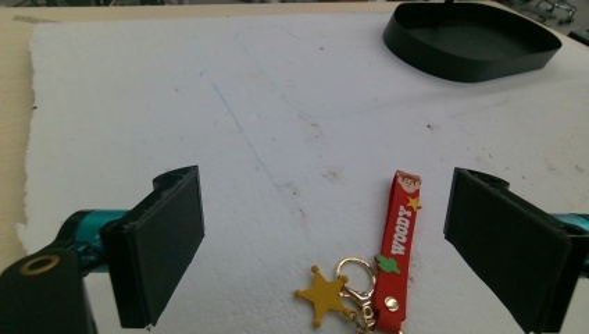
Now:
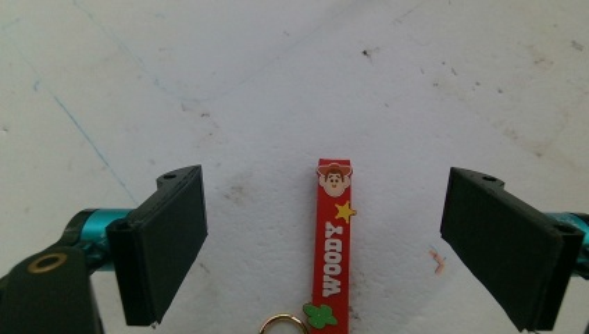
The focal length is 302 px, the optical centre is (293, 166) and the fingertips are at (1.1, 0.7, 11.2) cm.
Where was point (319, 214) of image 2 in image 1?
[396, 200]
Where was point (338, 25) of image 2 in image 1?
[411, 106]
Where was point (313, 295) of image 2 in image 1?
[383, 251]
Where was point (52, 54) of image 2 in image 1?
[215, 61]
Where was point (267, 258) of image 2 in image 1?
[348, 221]
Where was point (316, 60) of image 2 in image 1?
[394, 119]
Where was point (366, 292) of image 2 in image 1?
[419, 266]
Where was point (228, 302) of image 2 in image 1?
[316, 239]
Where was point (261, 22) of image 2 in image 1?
[359, 88]
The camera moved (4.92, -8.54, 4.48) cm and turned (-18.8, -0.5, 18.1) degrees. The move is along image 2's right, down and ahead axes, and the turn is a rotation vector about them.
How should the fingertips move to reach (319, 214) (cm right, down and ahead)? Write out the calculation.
Same point in image 1: (396, 200)
Lens distortion: small
Without the rotation = (396, 200) rotated by (18.8, 0.5, -18.1) degrees = (392, 65)
Shift in y = 65 - 214 = -149 px
Pixels from centre = 65 - 166 = -101 px
Depth = (focal length · move down - pixels from centre · move ahead) / shift = (302 · (-8.54) - (-101) · 4.48) / (-149) = (-2579.08 - (-452.48)) / (-149) = -2126.6 / (-149) = 14.3 cm
Right of the camera = (x - centre x) · depth / focal length = (319 - 293) · 14.3 / 302 = 1.2 cm
Down from the camera = (y - centre y) · depth / focal length = (214 - 166) · 14.3 / 302 = 2.3 cm
From the fingertips = (right, down, depth) - fingertips = (1.2, 2.3, 14.3) - (1.1, 0.7, 11.2) = (0.1, 1.6, 3.1) cm
Between the fingers? no
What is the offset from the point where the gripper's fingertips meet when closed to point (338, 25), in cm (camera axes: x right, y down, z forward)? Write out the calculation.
Same point in image 1: (411, 106)
Lens distortion: small
Without the rotation = (411, 106) rotated by (18.8, 0.5, -18.1) degrees = (387, -50)
Shift in y = -50 - 25 = -75 px
Pixels from centre = -50 - 166 = -216 px
Depth = (focal length · move down - pixels from centre · move ahead) / shift = (302 · (-8.54) - (-216) · 4.48) / (-75) = (-2579.08 - (-967.68)) / (-75) = -1611.4 / (-75) = 21.5 cm
Right of the camera = (x - centre x) · depth / focal length = (338 - 293) · 21.5 / 302 = 3.2 cm
Down from the camera = (y - centre y) · depth / focal length = (25 - 166) · 21.5 / 302 = -10.0 cm
From the fingertips = (right, down, depth) - fingertips = (3.2, -10.0, 21.5) - (1.1, 0.7, 11.2) = (2.1, -10.7, 10.3) cm
Between the fingers? no
